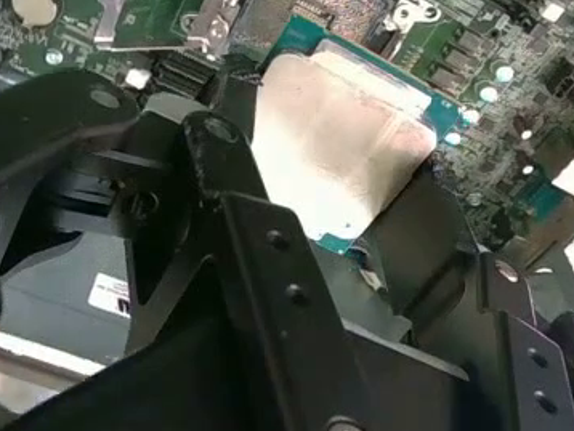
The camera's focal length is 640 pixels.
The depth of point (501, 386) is 9 centimetres.
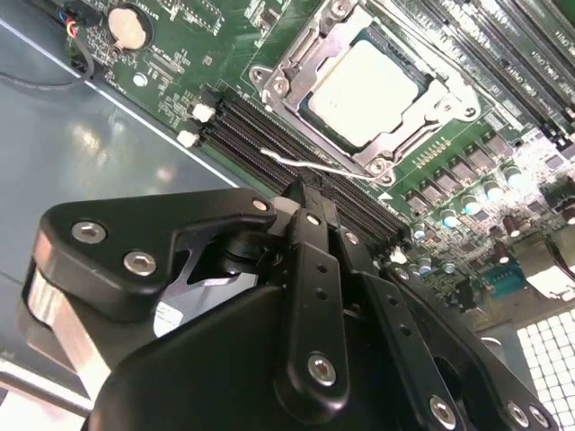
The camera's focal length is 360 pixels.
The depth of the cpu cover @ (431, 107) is 18 centimetres.
